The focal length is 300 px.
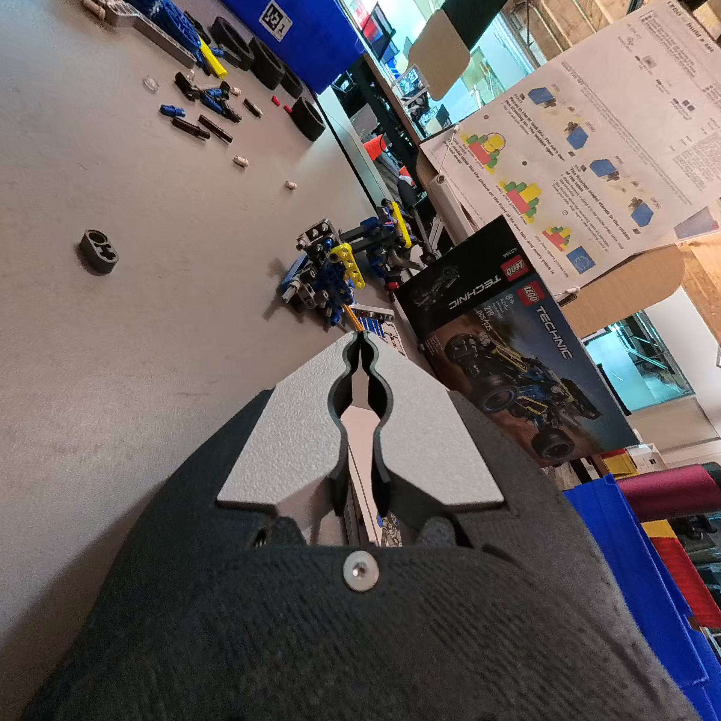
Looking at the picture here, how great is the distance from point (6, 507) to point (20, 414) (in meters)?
0.025

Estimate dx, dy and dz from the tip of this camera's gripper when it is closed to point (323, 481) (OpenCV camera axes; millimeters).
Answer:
(-8, 42, -84)

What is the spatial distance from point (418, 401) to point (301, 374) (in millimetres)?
40

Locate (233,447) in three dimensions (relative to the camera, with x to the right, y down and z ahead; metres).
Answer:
(-0.032, 0.022, 0.076)

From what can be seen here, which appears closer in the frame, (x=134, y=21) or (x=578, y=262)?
(x=134, y=21)

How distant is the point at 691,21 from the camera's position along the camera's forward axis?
0.429 meters

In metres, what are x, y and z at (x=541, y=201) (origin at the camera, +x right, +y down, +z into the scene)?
(0.240, -0.211, 0.402)

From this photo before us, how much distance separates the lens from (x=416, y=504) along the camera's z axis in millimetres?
68

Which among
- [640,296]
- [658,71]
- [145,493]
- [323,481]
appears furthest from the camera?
[658,71]

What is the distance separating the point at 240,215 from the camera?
0.210 m

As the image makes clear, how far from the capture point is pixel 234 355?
0.505 feet

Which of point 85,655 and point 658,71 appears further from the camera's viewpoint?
point 658,71

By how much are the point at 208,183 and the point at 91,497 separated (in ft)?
0.628

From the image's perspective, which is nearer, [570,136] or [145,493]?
[145,493]

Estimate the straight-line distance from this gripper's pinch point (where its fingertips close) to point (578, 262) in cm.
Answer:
38.6

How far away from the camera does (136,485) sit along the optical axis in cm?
10.0

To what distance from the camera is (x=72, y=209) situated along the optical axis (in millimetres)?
124

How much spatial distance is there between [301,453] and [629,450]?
2.447m

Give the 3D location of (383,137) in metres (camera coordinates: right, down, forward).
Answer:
(0.227, -2.231, 3.028)

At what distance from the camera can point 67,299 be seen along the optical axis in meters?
0.109

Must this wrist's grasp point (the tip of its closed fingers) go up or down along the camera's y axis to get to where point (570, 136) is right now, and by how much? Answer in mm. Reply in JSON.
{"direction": "up", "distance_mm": 286}

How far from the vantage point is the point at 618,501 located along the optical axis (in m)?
0.375

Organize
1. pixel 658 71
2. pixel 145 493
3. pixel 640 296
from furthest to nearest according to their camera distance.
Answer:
pixel 658 71 → pixel 640 296 → pixel 145 493

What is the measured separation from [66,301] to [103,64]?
16.9 cm

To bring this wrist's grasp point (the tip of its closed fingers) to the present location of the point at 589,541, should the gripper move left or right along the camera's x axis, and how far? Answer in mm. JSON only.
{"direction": "right", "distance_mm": 44}

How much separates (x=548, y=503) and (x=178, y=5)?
1.535ft

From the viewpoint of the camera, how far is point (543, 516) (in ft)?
0.202
